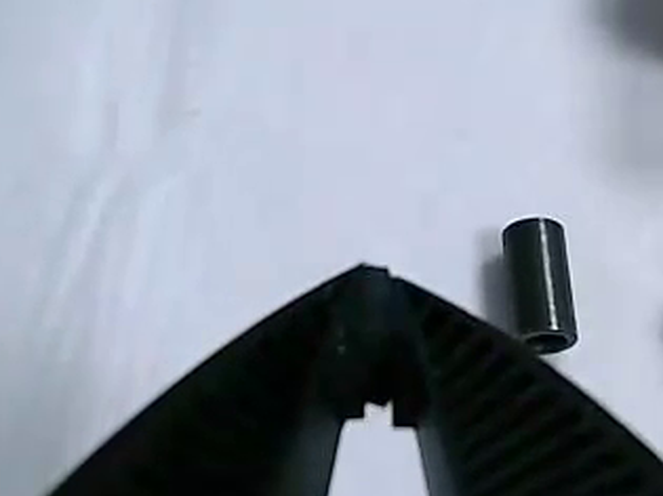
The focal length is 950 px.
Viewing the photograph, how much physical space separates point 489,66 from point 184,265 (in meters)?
0.12

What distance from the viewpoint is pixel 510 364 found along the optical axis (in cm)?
11.5

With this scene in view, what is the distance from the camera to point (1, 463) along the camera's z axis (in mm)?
273

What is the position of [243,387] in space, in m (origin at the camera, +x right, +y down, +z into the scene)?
(-0.010, 0.016, 0.113)

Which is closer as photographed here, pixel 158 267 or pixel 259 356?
pixel 259 356

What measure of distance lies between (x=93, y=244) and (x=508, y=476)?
22.7 centimetres

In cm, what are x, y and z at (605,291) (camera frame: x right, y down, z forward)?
(7.9, 1.3, 26.9)

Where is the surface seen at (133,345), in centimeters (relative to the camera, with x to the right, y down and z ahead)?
(-5.6, 2.7, 28.4)

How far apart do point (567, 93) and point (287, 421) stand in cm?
22.6

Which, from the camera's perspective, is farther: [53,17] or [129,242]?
[53,17]

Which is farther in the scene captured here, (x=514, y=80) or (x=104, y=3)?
(x=104, y=3)

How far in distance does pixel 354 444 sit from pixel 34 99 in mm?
168

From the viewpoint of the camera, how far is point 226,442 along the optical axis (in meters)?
0.10

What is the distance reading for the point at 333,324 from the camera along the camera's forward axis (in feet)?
0.41

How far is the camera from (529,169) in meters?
0.29

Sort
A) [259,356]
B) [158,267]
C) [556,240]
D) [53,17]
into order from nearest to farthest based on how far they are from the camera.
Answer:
[259,356], [556,240], [158,267], [53,17]

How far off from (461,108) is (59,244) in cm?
13.3

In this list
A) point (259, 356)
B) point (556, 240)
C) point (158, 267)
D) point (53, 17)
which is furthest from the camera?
point (53, 17)

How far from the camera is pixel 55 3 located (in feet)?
1.18

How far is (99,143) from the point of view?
1.059 ft

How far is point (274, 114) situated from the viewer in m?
0.32

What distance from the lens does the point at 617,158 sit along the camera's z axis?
0.29 metres
